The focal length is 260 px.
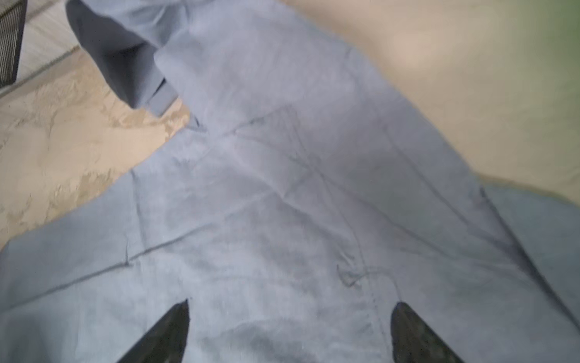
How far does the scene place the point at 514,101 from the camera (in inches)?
6.29

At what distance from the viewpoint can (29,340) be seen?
12.47 inches

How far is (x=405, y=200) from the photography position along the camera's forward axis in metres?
0.176

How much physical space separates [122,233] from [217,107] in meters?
0.182

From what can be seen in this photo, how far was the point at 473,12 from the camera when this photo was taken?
181mm

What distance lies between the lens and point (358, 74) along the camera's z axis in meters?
0.199

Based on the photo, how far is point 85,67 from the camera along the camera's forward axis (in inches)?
15.85

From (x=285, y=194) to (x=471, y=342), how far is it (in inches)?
5.66

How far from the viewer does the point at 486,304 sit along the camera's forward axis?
149 mm

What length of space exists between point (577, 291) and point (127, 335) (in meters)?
0.331

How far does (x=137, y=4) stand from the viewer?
194 millimetres

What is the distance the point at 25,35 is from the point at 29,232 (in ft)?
1.005

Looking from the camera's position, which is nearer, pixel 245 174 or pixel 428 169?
pixel 428 169

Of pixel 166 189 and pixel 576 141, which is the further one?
pixel 166 189

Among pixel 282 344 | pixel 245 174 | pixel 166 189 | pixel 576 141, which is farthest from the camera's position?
pixel 166 189

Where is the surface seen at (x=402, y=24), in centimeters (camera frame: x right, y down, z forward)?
(8.8, -11.5, 20.0)

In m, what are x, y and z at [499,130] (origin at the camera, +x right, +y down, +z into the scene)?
(0.130, -0.029, 0.160)

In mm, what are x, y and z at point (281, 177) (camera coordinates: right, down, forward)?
(-7, -3, 214)

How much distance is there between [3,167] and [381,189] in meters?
0.625

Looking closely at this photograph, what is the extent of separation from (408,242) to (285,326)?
10.3cm

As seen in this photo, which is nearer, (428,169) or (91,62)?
(428,169)

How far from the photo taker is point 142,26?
0.204 m

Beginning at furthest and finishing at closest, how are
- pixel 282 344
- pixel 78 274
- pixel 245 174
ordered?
pixel 78 274
pixel 245 174
pixel 282 344
